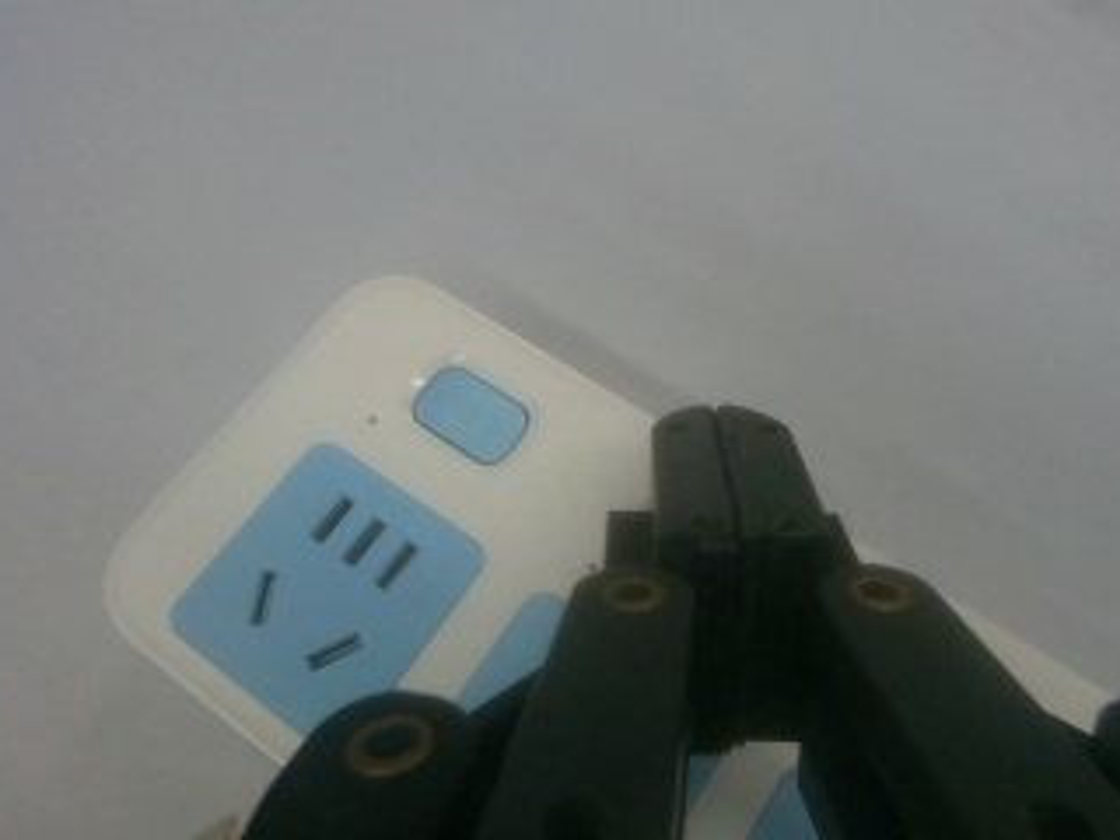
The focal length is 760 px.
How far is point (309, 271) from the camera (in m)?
0.16
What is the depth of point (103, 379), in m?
0.15
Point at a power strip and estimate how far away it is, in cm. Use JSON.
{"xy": [362, 551], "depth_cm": 11.2}
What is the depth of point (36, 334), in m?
0.16
